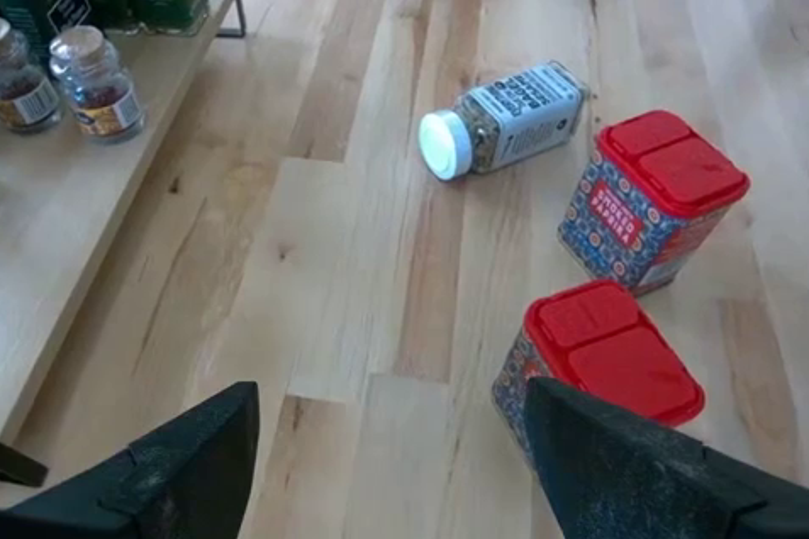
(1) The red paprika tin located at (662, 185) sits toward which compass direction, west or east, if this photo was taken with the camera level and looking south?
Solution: west
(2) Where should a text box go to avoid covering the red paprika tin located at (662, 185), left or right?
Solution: left
